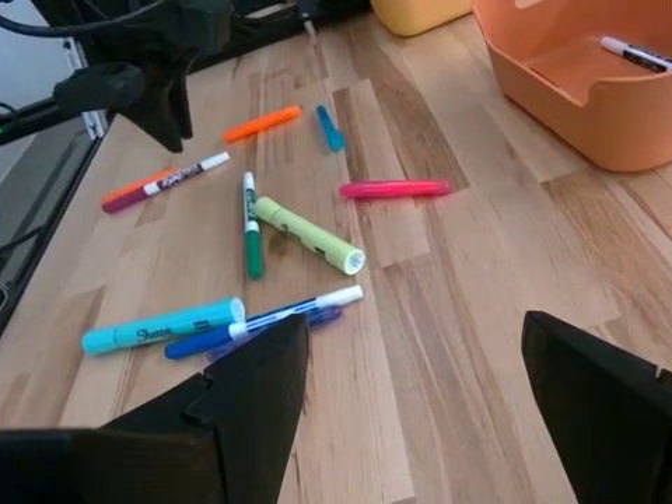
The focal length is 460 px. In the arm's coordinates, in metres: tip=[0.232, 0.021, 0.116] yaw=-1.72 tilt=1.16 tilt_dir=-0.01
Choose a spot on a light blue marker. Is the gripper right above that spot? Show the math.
Light blue marker: at (199, 319)
Where the gripper would land: (494, 497)
Offset right in the picture ≈ -0.174 m
Offset up in the picture ≈ 0.119 m
Picture right, in the arm's axes = (cos(yaw), sin(yaw)) = (cos(-1.72), sin(-1.72)) = (-0.149, -0.989)
Picture up, in the arm's axes = (-sin(yaw), cos(yaw)) = (0.989, -0.149)
Move = offset right × picture right + offset up × picture up = -0.174 × (-0.149, -0.989) + 0.119 × (0.989, -0.149) = (0.144, 0.154) m
Target = tip + move = (0.232, 0.021) + (0.144, 0.154) = (0.376, 0.175) m
Distance to move = √(0.144² + 0.154²) = 0.211 m
Lined up (within 0.02 m)? 0.211 ≥ 0.02, so no
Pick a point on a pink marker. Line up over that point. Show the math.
Pink marker: at (377, 189)
Where the gripper would land: (494, 497)
Offset right in the picture ≈ -0.050 m
Offset up in the picture ≈ 0.220 m
Picture right, in the arm's axes = (cos(yaw), sin(yaw)) = (cos(-1.72), sin(-1.72)) = (-0.149, -0.989)
Picture up, in the arm's axes = (-sin(yaw), cos(yaw)) = (0.989, -0.149)
Move = offset right × picture right + offset up × picture up = -0.050 × (-0.149, -0.989) + 0.220 × (0.989, -0.149) = (0.225, 0.017) m
Target = tip + move = (0.232, 0.021) + (0.225, 0.017) = (0.457, 0.038) m
Distance to move = √(0.225² + 0.017²) = 0.226 m
Lined up before the move (within 0.02 m)? 0.226 ≥ 0.02, so no
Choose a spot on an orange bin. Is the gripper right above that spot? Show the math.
Orange bin: at (636, 116)
Where the gripper would land: (494, 497)
Offset right in the picture ≈ 0.118 m
Offset up in the picture ≈ 0.173 m
Picture right, in the arm's axes = (cos(yaw), sin(yaw)) = (cos(-1.72), sin(-1.72)) = (-0.149, -0.989)
Picture up, in the arm's axes = (-sin(yaw), cos(yaw)) = (0.989, -0.149)
Move = offset right × picture right + offset up × picture up = 0.118 × (-0.149, -0.989) + 0.173 × (0.989, -0.149) = (0.154, -0.142) m
Target = tip + move = (0.232, 0.021) + (0.154, -0.142) = (0.386, -0.121) m
Distance to move = √(0.154² + (-0.142)²) = 0.209 m
Lined up (within 0.02 m)? 0.209 ≥ 0.02, so no
